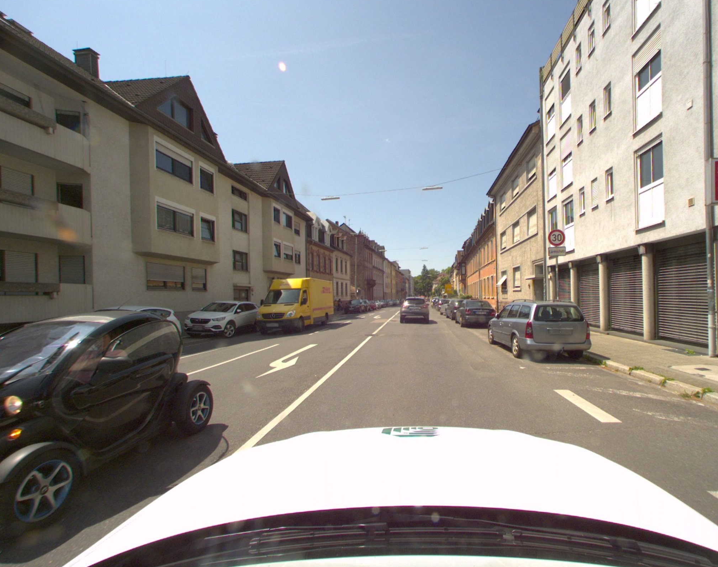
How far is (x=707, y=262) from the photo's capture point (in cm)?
644

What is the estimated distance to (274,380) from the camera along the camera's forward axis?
6.73 m

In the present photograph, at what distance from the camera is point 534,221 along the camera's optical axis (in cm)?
1853

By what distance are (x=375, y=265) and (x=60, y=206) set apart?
64.6m

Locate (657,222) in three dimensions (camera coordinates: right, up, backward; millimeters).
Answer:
(7823, 1589, -8131)

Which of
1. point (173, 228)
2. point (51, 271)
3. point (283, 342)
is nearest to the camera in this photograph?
point (283, 342)

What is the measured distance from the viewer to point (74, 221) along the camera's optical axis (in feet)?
46.6

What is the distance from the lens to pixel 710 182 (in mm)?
5378

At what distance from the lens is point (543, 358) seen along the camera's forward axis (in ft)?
25.8

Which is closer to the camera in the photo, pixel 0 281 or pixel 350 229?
pixel 0 281

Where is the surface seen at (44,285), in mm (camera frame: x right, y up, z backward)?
(-10209, -103, -12970)

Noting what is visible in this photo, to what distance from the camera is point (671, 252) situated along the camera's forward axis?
8.58m

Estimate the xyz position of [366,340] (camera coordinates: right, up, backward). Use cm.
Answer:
(31, -200, -1218)

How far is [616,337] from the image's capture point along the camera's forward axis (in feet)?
31.3

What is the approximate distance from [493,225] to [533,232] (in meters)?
11.0

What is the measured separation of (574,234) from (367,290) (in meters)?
55.4

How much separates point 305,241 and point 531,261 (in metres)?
24.0

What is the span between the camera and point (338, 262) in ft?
160

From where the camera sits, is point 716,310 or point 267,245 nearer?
point 716,310

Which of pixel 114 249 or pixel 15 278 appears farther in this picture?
pixel 114 249

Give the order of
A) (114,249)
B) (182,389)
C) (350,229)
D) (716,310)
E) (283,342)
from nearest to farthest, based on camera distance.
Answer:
(182,389), (716,310), (283,342), (114,249), (350,229)

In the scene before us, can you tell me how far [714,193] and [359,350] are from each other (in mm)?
8594

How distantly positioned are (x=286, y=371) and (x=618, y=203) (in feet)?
35.6
